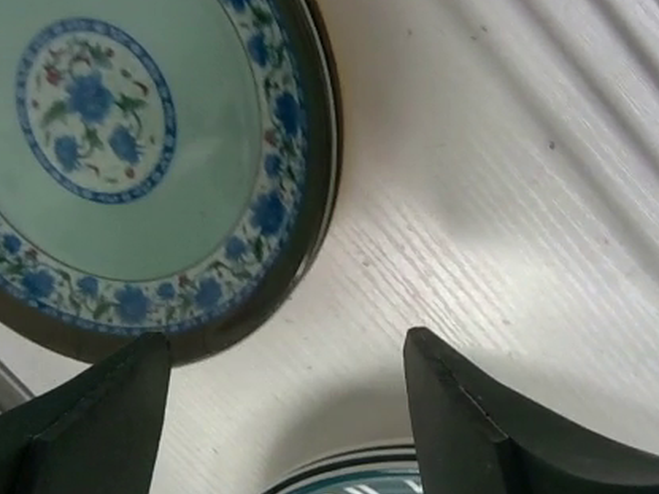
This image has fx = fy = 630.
Estimate, in the real 3D scene, the distance from the spot at pixel (461, 269) to the spot at pixel (375, 177). Answer in centimeters. A rough figure will do.
Answer:
4 cm
Say how far the white worktop near (512, 192) is from the spot at pixel (545, 86). Answer in centimeters. A rough figure will do.
Answer:
3 cm
What depth would a depth sensor at the camera report for the white worktop near (512, 192), in centimeters? A rough figure will do.
Answer:
17 cm
Which is nearer in depth, the spot at pixel (655, 293) or the spot at pixel (226, 370)?
Answer:
the spot at pixel (655, 293)
What's the distance to the spot at pixel (131, 75) from the camera position, in centimeters? A rough figure will do.
Answer:
17 cm
depth check: the spot at pixel (545, 86) beyond the spot at pixel (461, 269)? Yes or no?
Answer:
no
